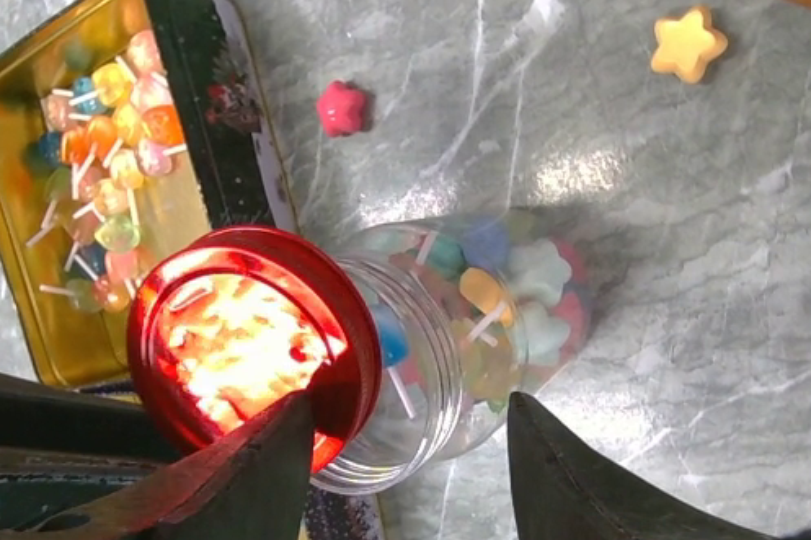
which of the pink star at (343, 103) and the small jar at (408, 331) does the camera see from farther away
the pink star

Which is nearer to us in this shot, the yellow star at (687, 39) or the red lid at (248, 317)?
the red lid

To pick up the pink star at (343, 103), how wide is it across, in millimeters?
~23 mm

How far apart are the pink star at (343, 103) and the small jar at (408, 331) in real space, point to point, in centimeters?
~15.5 cm

